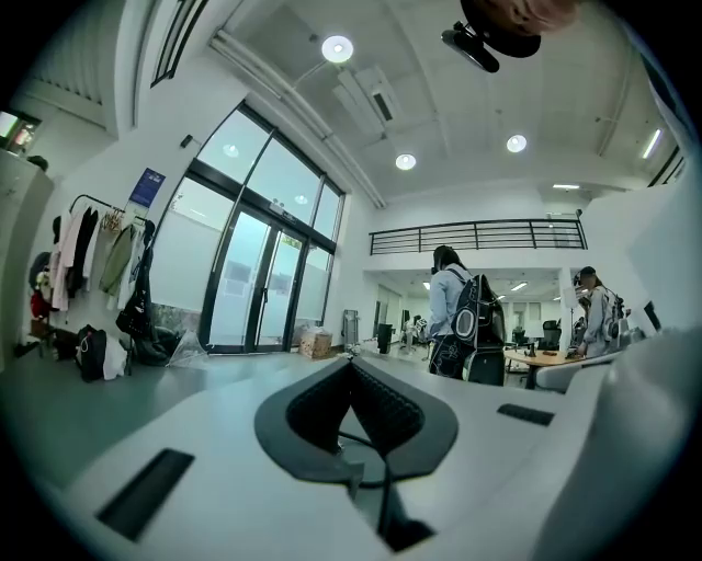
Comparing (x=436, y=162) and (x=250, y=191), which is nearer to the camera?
(x=250, y=191)

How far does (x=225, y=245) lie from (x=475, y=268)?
5281 millimetres

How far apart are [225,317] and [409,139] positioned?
6.38 metres

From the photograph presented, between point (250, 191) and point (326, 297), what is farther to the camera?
point (326, 297)

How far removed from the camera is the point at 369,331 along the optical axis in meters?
5.63

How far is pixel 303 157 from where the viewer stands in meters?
3.47

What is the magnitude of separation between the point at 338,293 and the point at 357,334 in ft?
4.50

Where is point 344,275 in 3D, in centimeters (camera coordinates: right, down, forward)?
(-13.9, -10.2, 446.0)

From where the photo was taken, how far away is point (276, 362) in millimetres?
2446

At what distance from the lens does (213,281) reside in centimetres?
206.7

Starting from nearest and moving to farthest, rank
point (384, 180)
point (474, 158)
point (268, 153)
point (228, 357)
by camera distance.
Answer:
point (228, 357)
point (268, 153)
point (474, 158)
point (384, 180)

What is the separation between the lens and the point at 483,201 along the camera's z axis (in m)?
3.88

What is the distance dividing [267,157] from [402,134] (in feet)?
12.77

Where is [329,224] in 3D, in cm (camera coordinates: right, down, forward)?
(-56.9, -153.9, 445.7)

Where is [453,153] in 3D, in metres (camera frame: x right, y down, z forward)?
(3.233, -3.935, 3.961)

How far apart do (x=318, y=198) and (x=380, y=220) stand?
2.62m

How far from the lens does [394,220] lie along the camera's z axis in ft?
17.80

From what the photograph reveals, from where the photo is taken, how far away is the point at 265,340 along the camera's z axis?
2.82 m

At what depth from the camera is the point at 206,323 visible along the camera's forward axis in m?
1.96

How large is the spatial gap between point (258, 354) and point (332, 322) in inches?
74.96

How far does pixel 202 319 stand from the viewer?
1908mm

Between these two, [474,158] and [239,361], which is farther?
[474,158]

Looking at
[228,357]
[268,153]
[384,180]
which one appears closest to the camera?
[228,357]
